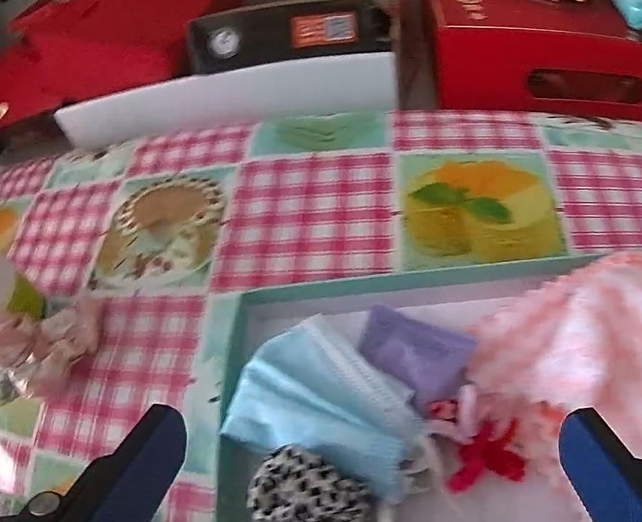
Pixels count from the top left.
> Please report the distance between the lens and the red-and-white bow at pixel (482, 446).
Around 185 millimetres
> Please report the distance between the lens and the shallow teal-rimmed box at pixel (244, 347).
Around 248 millimetres
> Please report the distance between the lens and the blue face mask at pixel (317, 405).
Around 199 millimetres
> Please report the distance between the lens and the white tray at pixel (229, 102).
Around 437 millimetres
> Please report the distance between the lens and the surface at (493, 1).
Around 429 millimetres
